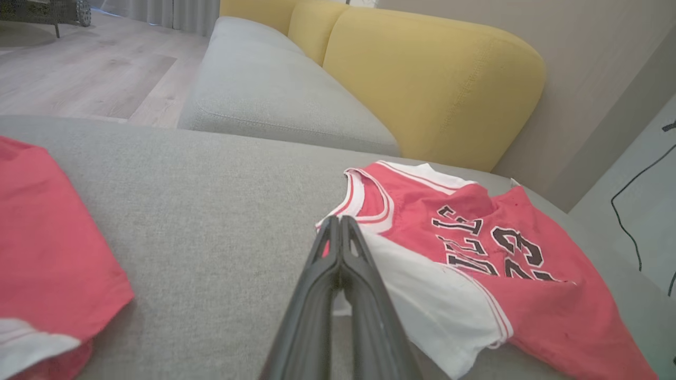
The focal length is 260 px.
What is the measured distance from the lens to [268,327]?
6.79 inches

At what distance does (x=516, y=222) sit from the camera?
35.4 centimetres

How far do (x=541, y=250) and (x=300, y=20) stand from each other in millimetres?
2351

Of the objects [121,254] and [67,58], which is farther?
[67,58]

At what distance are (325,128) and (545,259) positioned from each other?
19.55 inches

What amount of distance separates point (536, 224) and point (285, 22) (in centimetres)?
273.5

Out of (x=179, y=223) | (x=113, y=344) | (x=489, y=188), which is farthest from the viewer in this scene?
(x=489, y=188)

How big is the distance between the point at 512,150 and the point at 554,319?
28.47 inches

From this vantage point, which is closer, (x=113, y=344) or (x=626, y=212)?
(x=113, y=344)

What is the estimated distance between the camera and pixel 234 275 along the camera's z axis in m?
0.192

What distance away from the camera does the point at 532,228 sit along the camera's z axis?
1.186 ft

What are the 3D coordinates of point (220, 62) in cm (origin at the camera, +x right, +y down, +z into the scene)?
(-37.3, -44.2, 80.4)

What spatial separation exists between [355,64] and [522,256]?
1079mm

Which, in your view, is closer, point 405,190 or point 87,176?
point 87,176

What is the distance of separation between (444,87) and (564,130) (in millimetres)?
355

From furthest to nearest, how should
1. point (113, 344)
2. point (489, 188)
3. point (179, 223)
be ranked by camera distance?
point (489, 188) > point (179, 223) > point (113, 344)

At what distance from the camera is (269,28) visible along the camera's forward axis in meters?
2.115

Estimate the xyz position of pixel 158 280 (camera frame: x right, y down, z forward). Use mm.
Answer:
(-123, 54, 173)

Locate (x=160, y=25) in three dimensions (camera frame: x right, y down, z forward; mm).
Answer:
(-2008, -1997, 2807)

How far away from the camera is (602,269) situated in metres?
0.395

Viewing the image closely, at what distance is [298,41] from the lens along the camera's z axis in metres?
1.988

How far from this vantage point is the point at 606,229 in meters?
0.773

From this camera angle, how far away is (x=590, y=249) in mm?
443
